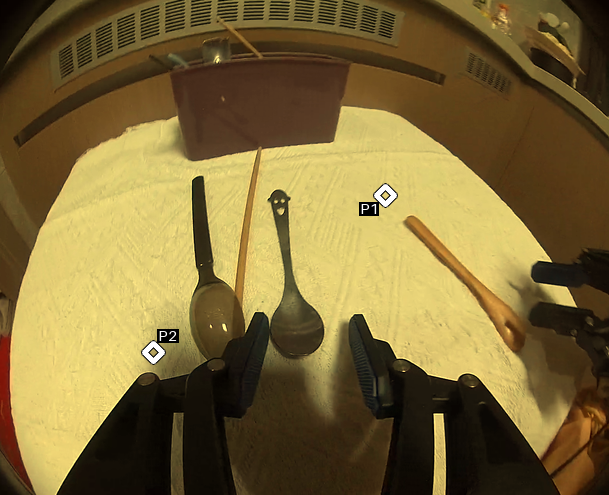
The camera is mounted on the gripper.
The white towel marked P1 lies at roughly 8.3 inches from the camera.
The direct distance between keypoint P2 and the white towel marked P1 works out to 8.6 inches.
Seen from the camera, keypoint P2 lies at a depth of 4.1 inches.
